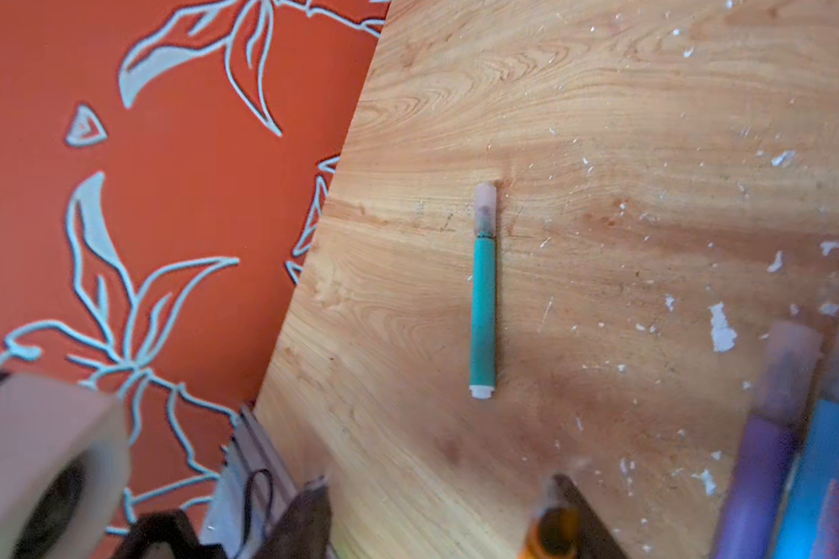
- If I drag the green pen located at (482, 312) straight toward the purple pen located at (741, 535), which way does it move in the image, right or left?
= right
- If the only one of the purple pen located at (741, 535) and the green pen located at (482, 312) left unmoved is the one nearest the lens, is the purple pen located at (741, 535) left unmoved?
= yes
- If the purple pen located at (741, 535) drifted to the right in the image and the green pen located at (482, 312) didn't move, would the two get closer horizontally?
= no
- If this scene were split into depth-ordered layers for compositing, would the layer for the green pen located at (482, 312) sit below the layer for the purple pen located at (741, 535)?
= yes
